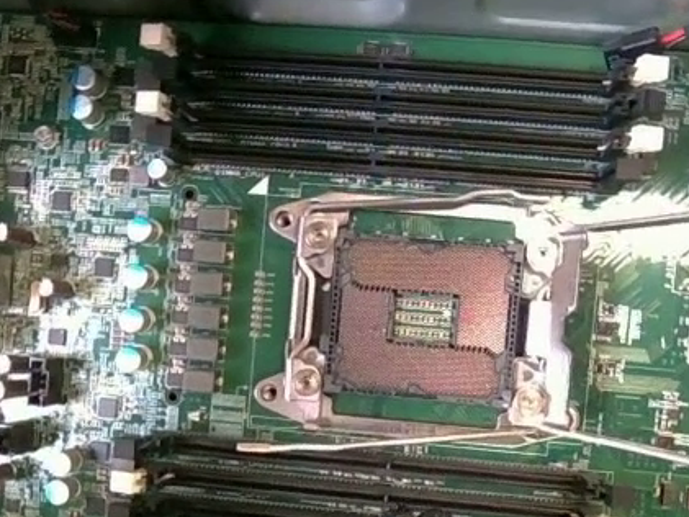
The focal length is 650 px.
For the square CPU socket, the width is 6 cm.
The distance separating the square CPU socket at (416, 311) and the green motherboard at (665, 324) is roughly 8 cm.
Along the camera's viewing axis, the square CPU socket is 21 cm out.
